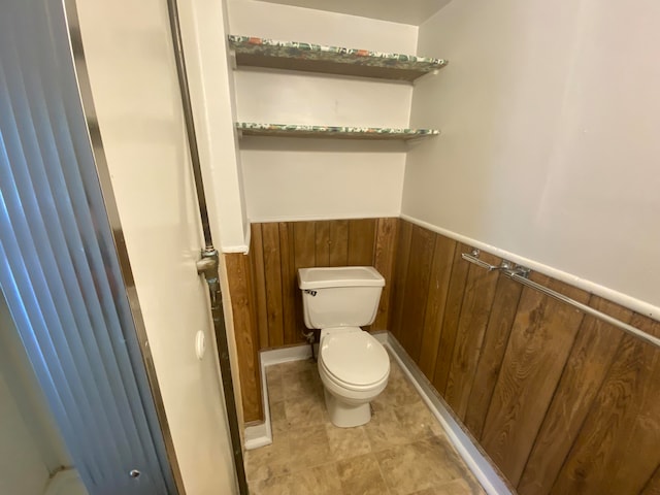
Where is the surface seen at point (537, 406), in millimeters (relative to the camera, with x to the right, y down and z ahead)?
(753, 577, 1001)

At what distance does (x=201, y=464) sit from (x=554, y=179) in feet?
4.21

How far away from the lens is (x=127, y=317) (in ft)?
1.03

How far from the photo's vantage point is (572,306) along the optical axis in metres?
0.87

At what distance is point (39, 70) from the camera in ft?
0.77

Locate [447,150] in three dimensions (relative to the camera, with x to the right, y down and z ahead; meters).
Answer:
(0.59, -0.49, 1.40)

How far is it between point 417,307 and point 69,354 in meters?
1.66

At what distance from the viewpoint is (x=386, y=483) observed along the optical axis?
1.28 m

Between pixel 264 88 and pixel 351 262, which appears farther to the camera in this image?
pixel 351 262

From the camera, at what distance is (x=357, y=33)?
4.90ft

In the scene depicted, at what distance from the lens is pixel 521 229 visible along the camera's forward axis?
103 centimetres

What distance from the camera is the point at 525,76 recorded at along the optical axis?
0.99 meters

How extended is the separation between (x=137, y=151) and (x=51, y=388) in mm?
310

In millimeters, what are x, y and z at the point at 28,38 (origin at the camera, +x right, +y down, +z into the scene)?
(-249, -172, 228)

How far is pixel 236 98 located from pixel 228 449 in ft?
5.15

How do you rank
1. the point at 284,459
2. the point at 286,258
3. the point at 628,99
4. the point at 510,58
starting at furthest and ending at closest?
the point at 286,258, the point at 284,459, the point at 510,58, the point at 628,99

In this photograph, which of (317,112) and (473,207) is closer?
(473,207)

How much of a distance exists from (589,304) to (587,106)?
0.59 m

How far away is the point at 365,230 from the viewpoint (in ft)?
6.02

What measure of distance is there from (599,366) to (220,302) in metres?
1.13

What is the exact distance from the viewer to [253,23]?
53.4 inches

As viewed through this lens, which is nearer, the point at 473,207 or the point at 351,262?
the point at 473,207

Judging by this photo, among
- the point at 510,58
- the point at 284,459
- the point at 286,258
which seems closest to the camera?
the point at 510,58
